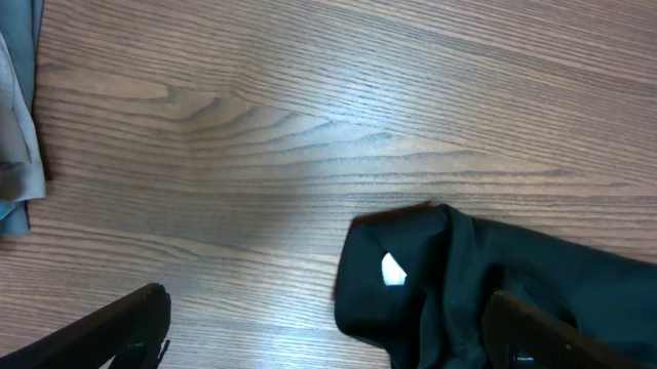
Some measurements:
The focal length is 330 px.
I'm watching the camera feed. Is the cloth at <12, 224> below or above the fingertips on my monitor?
above
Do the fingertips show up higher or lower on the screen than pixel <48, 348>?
higher
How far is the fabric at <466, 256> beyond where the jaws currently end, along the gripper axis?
183mm
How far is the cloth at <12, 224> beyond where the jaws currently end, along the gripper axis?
145mm
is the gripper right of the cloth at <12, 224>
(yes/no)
yes
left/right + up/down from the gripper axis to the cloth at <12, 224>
246mm left, 68mm down
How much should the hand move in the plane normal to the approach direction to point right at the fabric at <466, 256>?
129mm right, 127mm down
